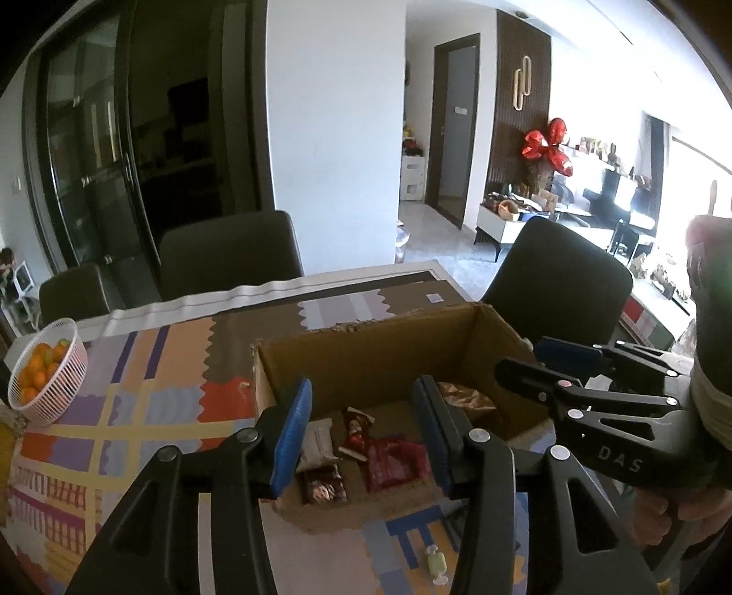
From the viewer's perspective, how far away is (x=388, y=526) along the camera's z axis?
0.23 metres

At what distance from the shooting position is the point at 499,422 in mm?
268

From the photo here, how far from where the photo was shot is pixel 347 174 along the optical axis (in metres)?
1.17

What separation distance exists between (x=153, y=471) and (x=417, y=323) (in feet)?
0.79

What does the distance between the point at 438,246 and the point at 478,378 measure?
2230 mm

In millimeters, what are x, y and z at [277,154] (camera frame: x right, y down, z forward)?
(-363, -670, 1026)

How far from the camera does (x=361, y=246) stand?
4.674 feet

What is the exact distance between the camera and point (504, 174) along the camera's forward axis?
2.06 m

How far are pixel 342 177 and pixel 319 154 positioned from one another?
157 millimetres

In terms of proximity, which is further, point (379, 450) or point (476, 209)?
point (476, 209)

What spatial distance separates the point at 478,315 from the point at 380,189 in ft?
3.72

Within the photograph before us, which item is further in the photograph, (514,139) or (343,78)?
(514,139)

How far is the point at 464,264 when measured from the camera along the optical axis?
2141 millimetres

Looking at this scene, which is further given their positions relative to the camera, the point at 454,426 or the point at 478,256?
the point at 478,256

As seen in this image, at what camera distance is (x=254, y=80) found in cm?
78.6

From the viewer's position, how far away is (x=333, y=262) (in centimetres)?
143.6

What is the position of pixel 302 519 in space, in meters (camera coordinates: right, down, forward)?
(-0.038, 0.132, 0.140)
